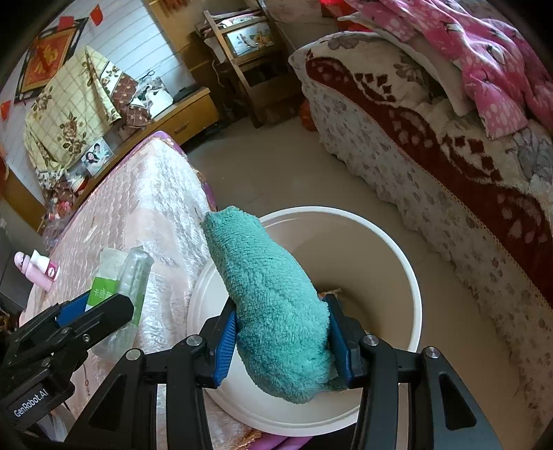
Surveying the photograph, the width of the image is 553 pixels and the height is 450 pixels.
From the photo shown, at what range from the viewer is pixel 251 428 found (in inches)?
5.92

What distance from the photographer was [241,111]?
4.633 feet

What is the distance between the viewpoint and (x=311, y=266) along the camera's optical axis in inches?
13.85

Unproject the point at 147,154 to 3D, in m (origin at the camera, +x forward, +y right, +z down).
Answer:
(0.442, -0.340, -0.237)

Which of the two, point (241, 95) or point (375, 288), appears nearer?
point (375, 288)

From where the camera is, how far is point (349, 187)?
0.739 meters

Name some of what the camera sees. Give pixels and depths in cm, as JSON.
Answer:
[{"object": "pack", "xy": [118, 280], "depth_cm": 11.1}, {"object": "teal towel", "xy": [270, 294], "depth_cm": 9.3}]

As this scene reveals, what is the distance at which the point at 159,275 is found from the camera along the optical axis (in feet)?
0.728

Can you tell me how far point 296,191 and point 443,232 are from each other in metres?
0.562

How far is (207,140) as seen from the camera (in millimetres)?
1438

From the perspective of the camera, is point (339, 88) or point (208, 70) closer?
point (339, 88)

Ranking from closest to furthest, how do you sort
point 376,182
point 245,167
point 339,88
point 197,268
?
point 197,268 → point 339,88 → point 376,182 → point 245,167

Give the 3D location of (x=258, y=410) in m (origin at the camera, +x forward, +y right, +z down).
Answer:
(0.175, -0.022, 0.174)

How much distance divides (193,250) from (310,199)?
53.3 cm

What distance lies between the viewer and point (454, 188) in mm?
261

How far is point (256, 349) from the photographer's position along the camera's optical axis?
8.2 centimetres

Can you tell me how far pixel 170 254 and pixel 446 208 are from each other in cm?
50.1

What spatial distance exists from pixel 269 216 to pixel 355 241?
117mm
